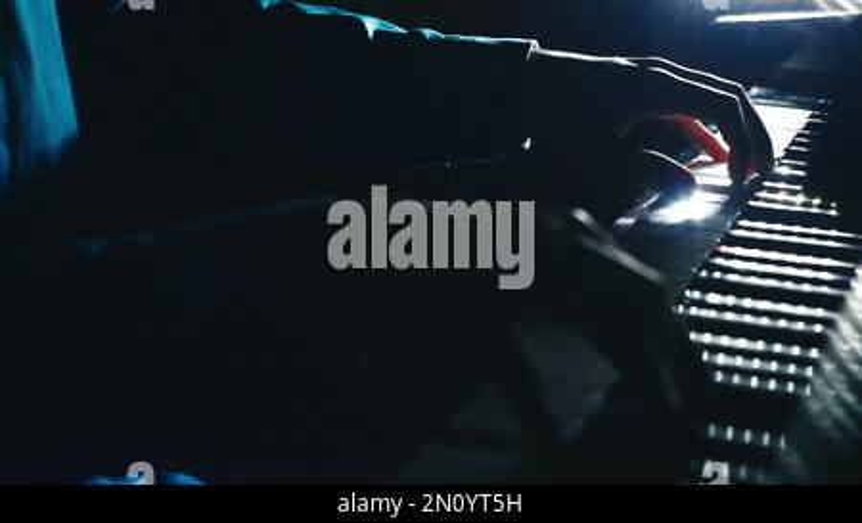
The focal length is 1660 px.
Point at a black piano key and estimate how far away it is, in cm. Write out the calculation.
Location: (757, 307)
Edge pixels: (682, 295), (832, 317)
Span in pixels = sqrt((832 - 682)^2 + (317 - 295)^2) = 152 px
True span: about 8.5 cm
Distance = focal length * true span / span in pixels = 1660 * 8.5 / 152 = 92.8 cm
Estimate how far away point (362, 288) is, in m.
0.773
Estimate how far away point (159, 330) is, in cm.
80.9
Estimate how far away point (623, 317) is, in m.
0.634
